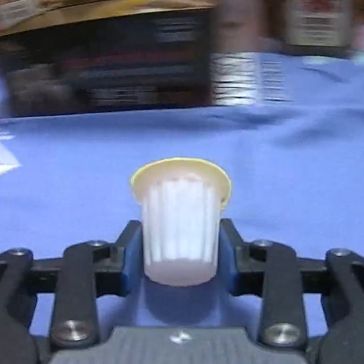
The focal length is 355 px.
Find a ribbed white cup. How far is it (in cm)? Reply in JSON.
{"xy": [179, 228], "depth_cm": 11.5}
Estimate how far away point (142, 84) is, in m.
0.260
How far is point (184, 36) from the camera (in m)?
0.236
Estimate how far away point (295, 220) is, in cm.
16.3
